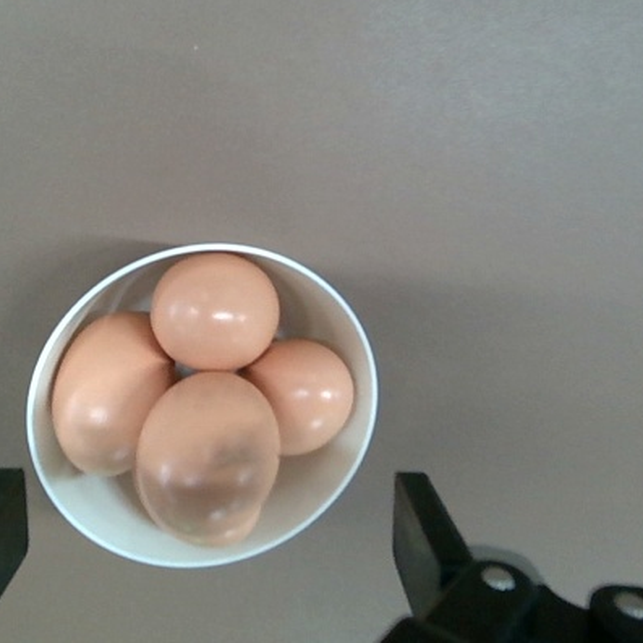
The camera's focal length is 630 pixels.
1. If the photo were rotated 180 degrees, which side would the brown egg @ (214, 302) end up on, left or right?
Right
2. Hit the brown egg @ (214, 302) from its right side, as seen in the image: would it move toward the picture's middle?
No
